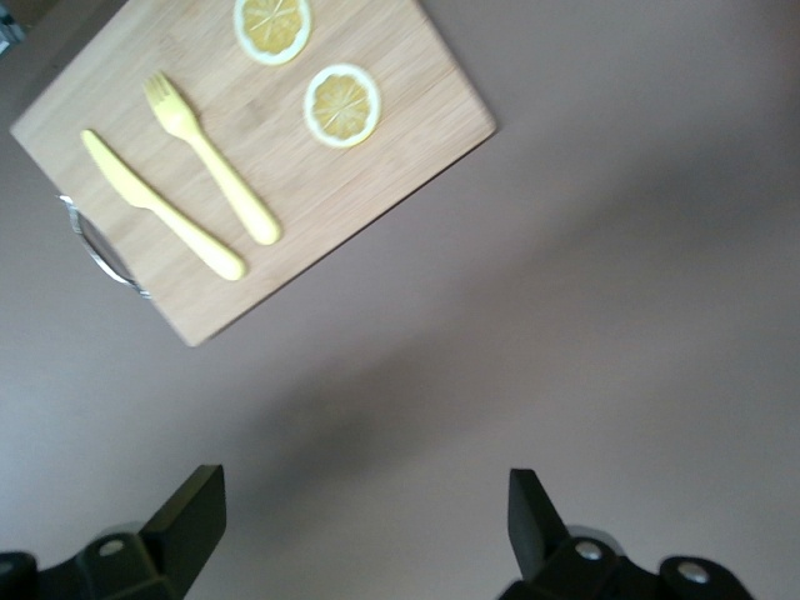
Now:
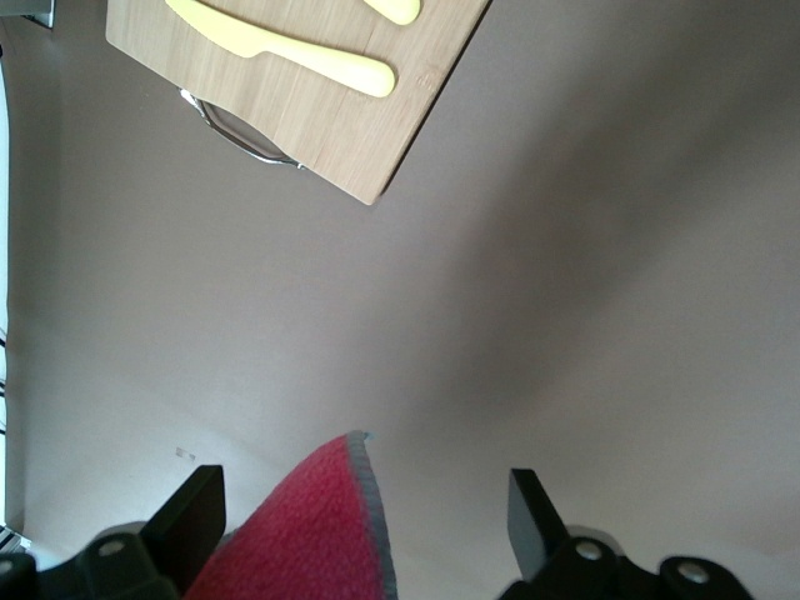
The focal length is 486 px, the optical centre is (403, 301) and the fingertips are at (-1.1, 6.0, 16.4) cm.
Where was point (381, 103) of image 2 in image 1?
[228, 283]
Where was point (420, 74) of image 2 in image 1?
[264, 277]
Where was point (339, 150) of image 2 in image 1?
[184, 298]
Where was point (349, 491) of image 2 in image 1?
out of view
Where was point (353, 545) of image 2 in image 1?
out of view
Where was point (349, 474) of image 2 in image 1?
out of view
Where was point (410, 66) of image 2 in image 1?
[258, 270]
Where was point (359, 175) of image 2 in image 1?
[193, 322]
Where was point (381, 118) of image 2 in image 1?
[224, 292]
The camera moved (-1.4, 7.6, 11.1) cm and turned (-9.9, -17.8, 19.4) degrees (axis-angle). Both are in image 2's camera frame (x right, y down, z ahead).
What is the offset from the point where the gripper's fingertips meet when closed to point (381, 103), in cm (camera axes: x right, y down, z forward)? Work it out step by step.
In image 1: (228, 283)
Lens distortion: small
Corrected for the turn = (228, 283) rotated by (9.9, 17.8, -19.4) degrees = (372, 234)
Disparity in y = 234 - 103 = 131 px
Pixels from centre = 234 - 301 = -67 px
Depth = (focal length * move down - pixels from centre * move ahead) / disparity = (486 * 7.6 - (-67) * 11.1) / 131 = (3693.6 - (-743.7)) / 131 = 4437.3 / 131 = 33.9 cm
Right of the camera = (x - centre x) * depth / focal length = (381 - 403) * 33.9 / 486 = -1.5 cm
Down from the camera = (y - centre y) * depth / focal length = (103 - 301) * 33.9 / 486 = -13.8 cm
From the fingertips = (right, down, depth) - fingertips = (-1.5, -13.8, 33.9) - (-1.1, 6.0, 16.4) = (-0.4, -19.8, 17.5) cm
Would closing now pinch that exact spot? no
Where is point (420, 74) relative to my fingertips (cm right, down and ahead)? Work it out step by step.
In image 1: (264, 277)
Lens distortion: small
Corrected for the turn = (264, 277) rotated by (9.9, 17.8, -19.4) degrees = (401, 217)
Disparity in y = 217 - 74 = 143 px
Pixels from centre = 217 - 301 = -84 px
Depth = (focal length * move down - pixels from centre * move ahead) / disparity = (486 * 7.6 - (-84) * 11.1) / 143 = (3693.6 - (-932.4)) / 143 = 4626 / 143 = 32.3 cm
Right of the camera ≈ 1.2 cm
Down from the camera ≈ -15.3 cm
From the fingertips = (right, down, depth) - fingertips = (1.2, -15.3, 32.3) - (-1.1, 6.0, 16.4) = (2.3, -21.3, 15.9) cm
Would closing now pinch that exact spot? no
